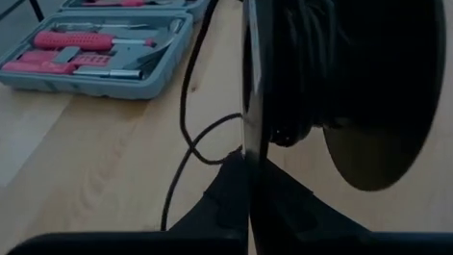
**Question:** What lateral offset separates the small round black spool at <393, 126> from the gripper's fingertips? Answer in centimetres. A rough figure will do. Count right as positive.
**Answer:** +3

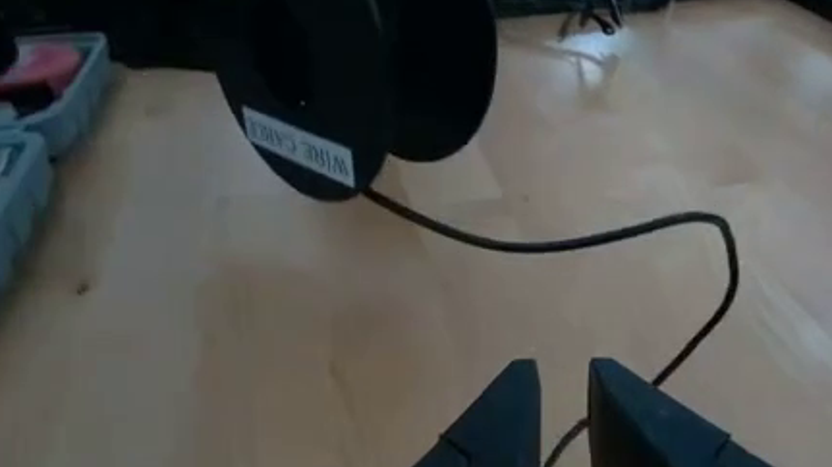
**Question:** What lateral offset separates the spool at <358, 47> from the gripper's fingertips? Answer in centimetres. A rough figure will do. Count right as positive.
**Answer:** -4

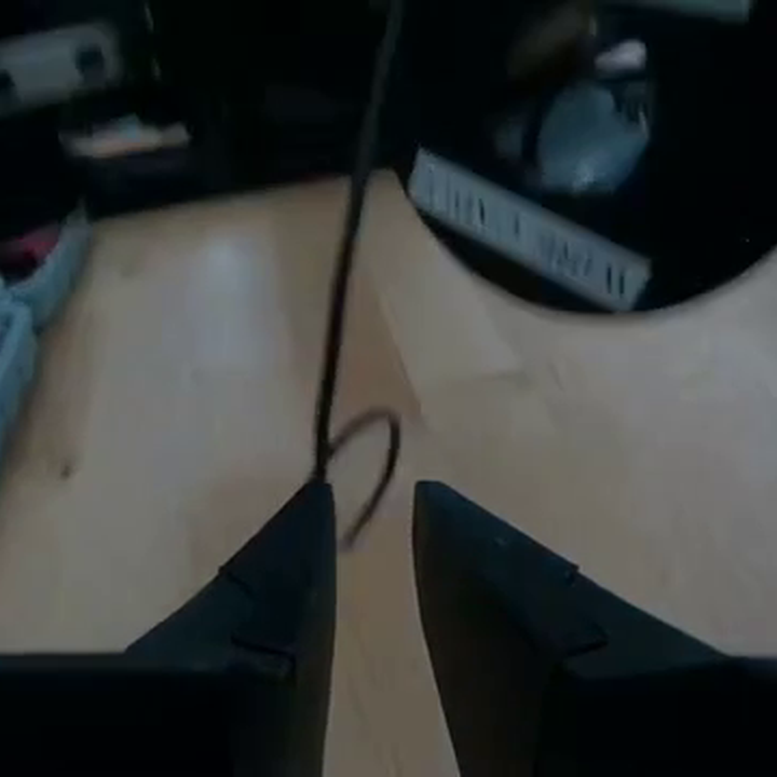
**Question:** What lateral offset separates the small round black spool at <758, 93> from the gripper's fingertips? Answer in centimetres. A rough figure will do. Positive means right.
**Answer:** +4

